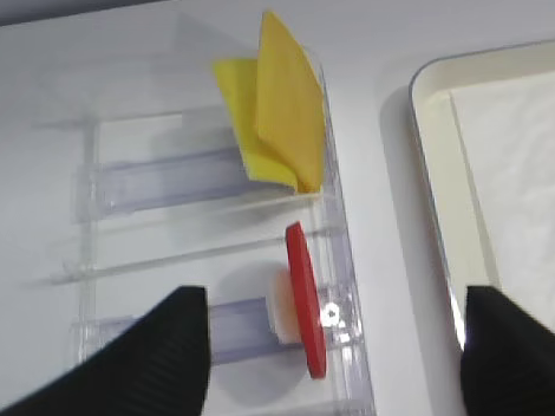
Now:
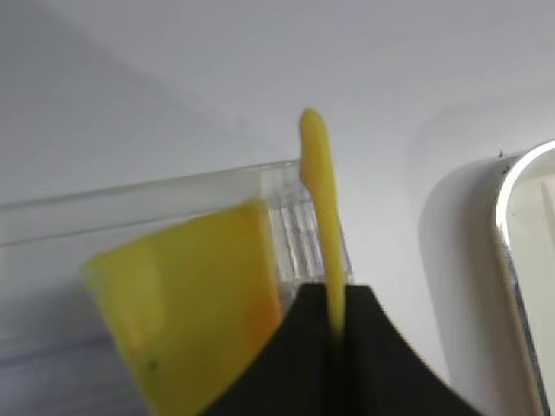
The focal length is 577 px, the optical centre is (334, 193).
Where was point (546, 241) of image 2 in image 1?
[451, 121]
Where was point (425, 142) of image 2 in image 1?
[388, 73]
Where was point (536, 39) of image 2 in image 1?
[455, 25]
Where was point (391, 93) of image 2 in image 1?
[371, 51]
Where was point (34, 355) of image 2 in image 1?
[189, 159]
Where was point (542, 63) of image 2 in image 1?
[458, 36]
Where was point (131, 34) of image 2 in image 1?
[248, 29]
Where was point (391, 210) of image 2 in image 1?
[366, 105]
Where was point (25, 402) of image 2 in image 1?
[182, 178]
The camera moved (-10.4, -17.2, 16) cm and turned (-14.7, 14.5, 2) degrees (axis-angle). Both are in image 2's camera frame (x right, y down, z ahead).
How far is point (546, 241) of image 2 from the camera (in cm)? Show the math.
In image 1: (451, 121)
Lens distortion: small
With the camera's turn undone = (451, 121) rotated by (14.7, -14.5, -2) degrees = (300, -37)
Parallax in y = -37 − 241 = -278 px
Pixels from centre = -37 − 193 = -230 px
Depth = (focal length × move down − pixels from centre × move ahead) / parallax = (577 × (-17.2) − (-230) × 16) / (-278) = (-9924.4 − (-3680)) / (-278) = -6244.4 / (-278) = 22.5 cm
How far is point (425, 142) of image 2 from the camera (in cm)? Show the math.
In image 1: (388, 73)
Lens distortion: small
With the camera's turn undone = (388, 73) rotated by (14.7, -14.5, -2) degrees = (231, -96)
Parallax in y = -96 − 142 = -238 px
Pixels from centre = -96 − 193 = -289 px
Depth = (focal length × move down − pixels from centre × move ahead) / parallax = (577 × (-17.2) − (-289) × 16) / (-238) = (-9924.4 − (-4624)) / (-238) = -5300.4 / (-238) = 22.3 cm
